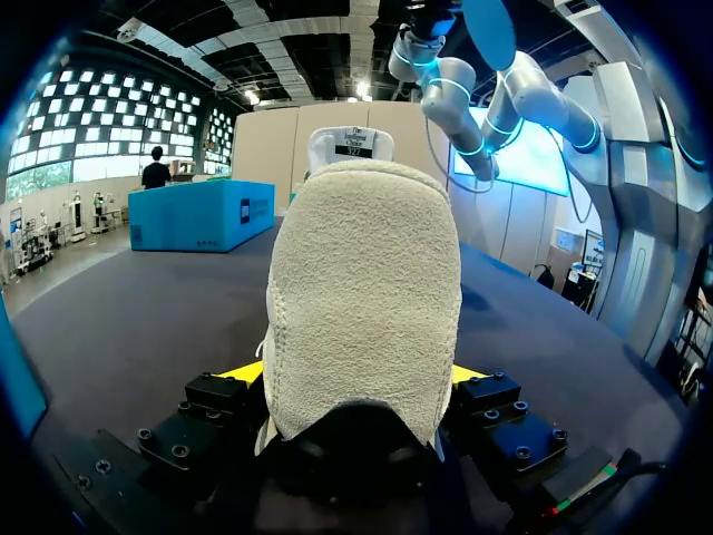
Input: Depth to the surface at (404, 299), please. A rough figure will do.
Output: About 0.07 m.
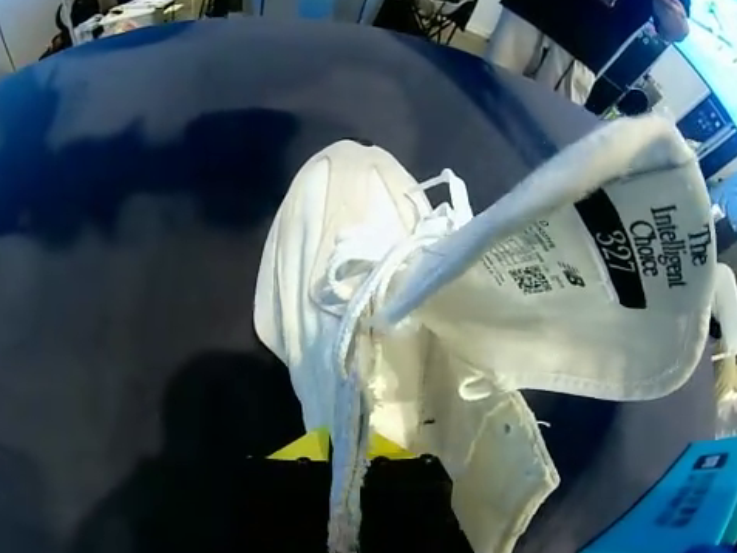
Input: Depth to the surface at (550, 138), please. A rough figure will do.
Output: About 0.37 m.
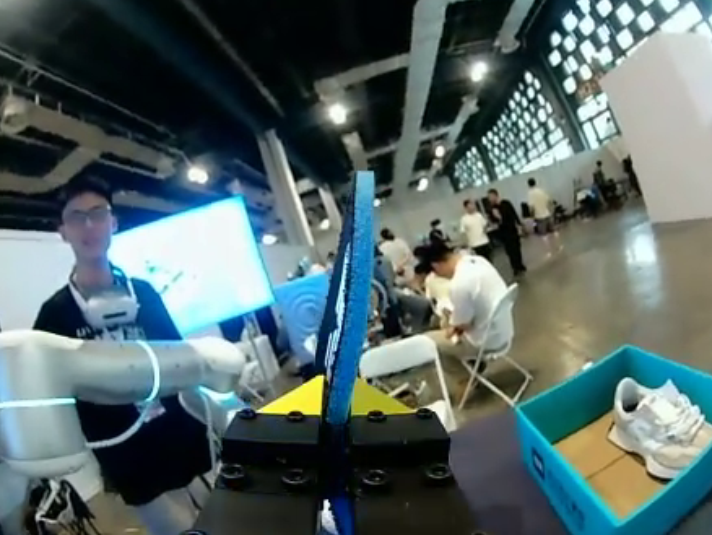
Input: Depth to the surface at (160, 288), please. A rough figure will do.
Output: About 1.66 m.
